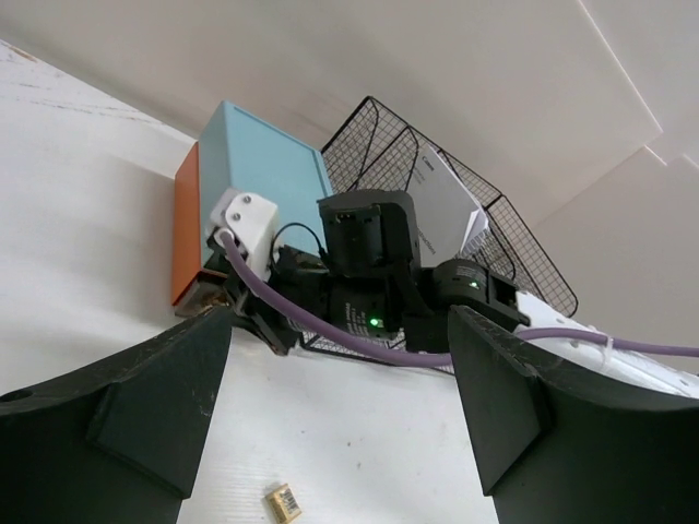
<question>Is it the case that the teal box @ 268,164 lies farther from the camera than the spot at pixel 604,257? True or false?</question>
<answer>False.</answer>
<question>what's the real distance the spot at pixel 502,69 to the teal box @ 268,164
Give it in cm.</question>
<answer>I get 48.4 cm.</answer>
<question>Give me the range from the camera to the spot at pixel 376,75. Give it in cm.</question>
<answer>71.4 cm or so.</answer>
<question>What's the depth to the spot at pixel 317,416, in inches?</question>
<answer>20.9 in from the camera.</answer>
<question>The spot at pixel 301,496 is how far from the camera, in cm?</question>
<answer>Somewhere near 44.9 cm.</answer>
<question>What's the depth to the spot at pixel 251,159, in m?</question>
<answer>The spot at pixel 251,159 sits about 0.502 m away.</answer>
